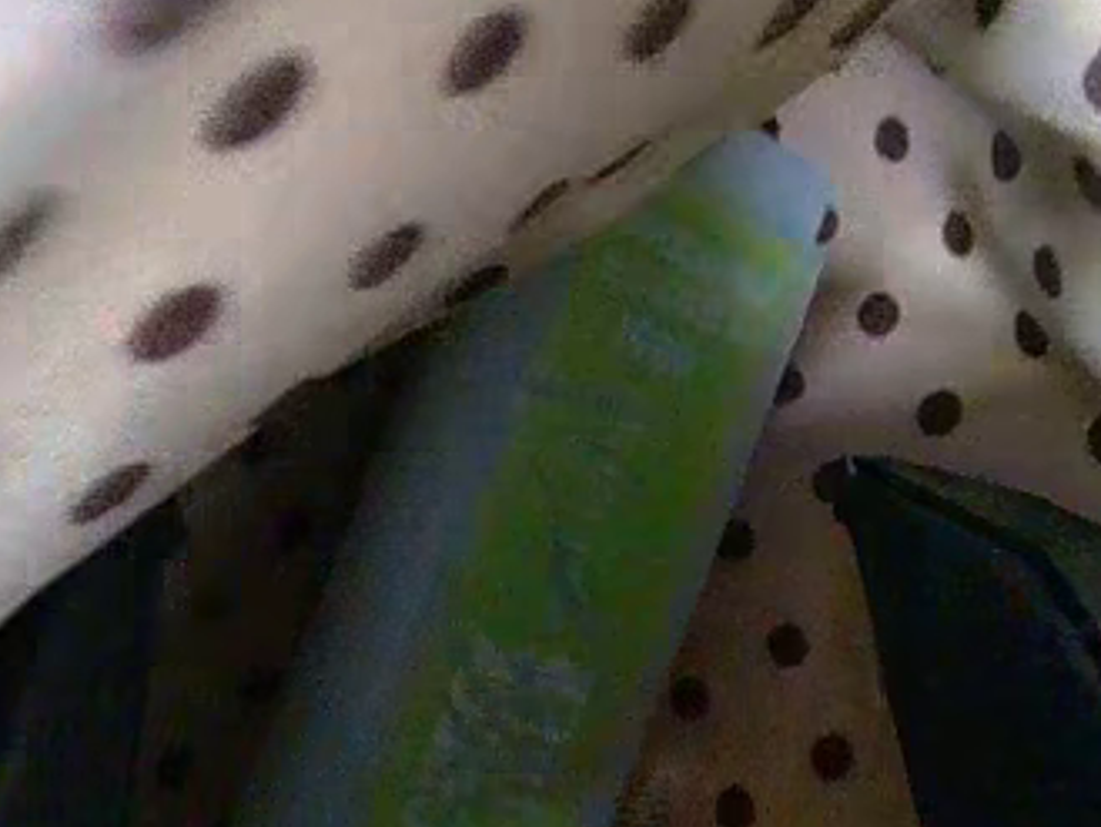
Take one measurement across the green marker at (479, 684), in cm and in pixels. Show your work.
Actual span ≈ 2.4 cm
Edges: (320, 622), (638, 746)
Span in the image = √((638 - 320)² + (746 - 622)²) = 341 px
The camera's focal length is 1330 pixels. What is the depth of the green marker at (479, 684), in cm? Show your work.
Depth = focal length × actual span / span in the image = 1330 × 2.4 / 341 = 9.4 cm
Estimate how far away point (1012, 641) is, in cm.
7.6
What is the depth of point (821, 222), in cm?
9.9
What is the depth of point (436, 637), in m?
0.091
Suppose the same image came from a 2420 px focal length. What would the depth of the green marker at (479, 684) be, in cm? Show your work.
Depth = focal length × actual span / span in the image = 2420 × 2.4 / 341 = 17.0 cm
